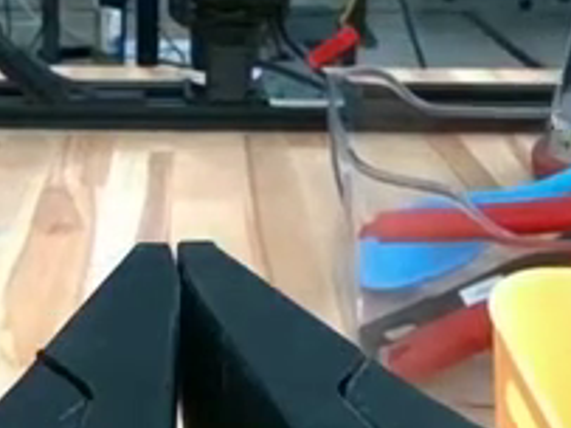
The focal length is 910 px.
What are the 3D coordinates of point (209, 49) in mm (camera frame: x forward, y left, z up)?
(712, 60, 128)

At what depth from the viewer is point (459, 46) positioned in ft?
11.67

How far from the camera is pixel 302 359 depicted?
79 mm

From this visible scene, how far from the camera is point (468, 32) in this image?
12.211ft

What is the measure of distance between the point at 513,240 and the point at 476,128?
341mm

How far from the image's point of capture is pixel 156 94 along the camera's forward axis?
742 millimetres

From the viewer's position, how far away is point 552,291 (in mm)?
363

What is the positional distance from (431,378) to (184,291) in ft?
1.13

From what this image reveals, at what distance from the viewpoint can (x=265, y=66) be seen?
2.505 ft

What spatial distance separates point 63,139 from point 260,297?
621mm

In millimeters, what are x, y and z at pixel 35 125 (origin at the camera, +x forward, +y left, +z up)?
(706, 198, 70)

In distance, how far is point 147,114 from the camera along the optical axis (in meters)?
0.71

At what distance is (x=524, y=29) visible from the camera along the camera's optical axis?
375.8 centimetres

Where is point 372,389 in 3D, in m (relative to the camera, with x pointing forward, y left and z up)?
(0.074, -0.006, -0.013)

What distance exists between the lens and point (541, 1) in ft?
13.35

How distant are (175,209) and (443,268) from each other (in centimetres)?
19.8
